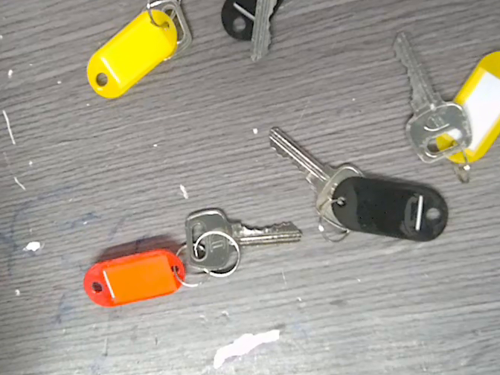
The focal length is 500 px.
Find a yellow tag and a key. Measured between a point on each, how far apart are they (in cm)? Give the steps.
Yellow tag: pixel (141, 47), depth ≈ 23.1 cm
Key: pixel (216, 236), depth ≈ 23.3 cm
Difference in the image plane ≈ 8.9 cm
Depth difference = 23.3 - 23.1 = 0.2 cm
Distance = √(difference in the image plane² + depth difference²) = √(8.9² + 0.2²) = 8.9 cm
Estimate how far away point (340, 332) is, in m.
0.23
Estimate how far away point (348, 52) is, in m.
0.22
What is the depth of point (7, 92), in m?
0.25
